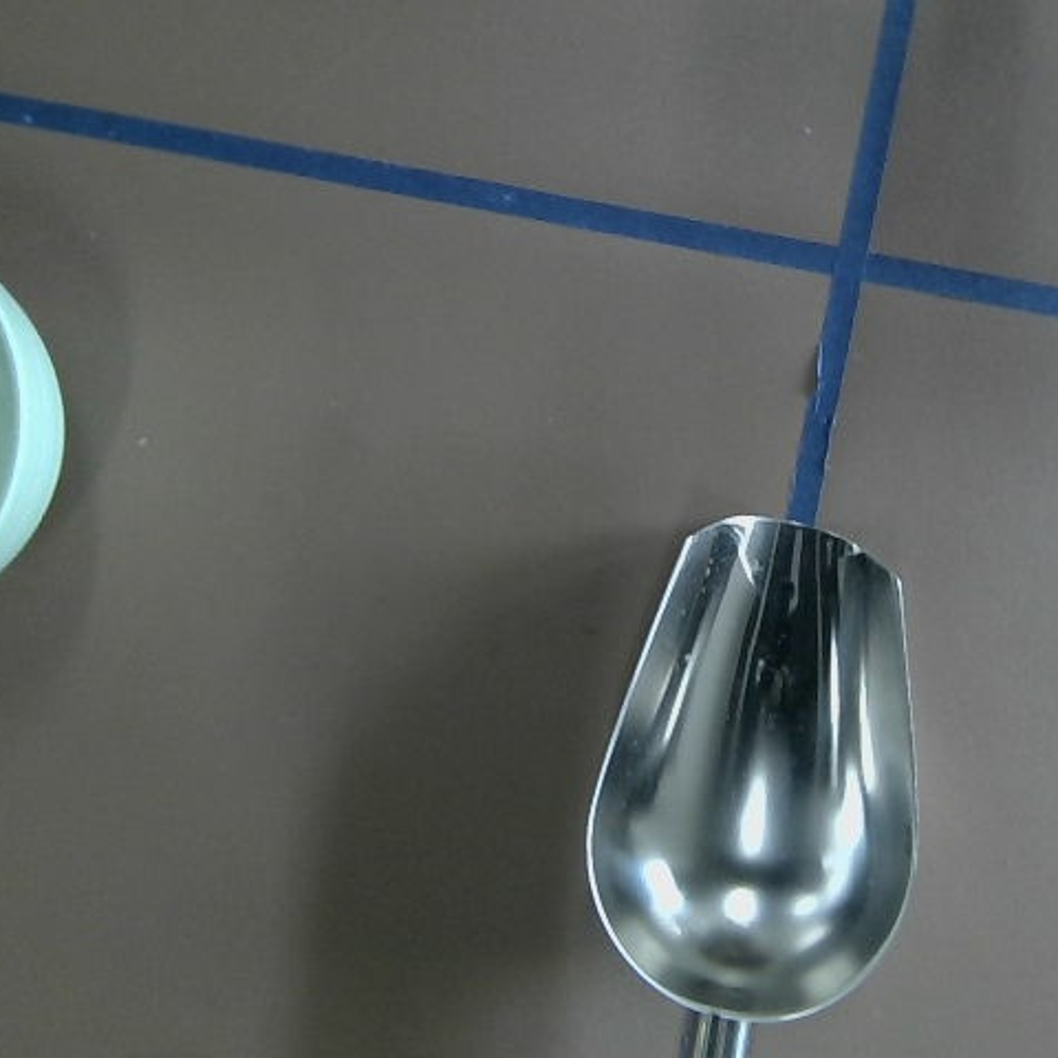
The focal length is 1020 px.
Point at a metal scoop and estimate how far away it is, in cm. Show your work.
Location: (752, 821)
Edges: (598, 786), (913, 786)
Span in the image = 913 − 598 = 315 px
Actual span ≈ 9.9 cm
Depth = focal length × actual span ÷ span in the image = 1020 × 9.9 ÷ 315 = 32.1 cm
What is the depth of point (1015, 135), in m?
0.346
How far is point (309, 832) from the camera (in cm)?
34.4
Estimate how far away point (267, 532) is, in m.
0.347
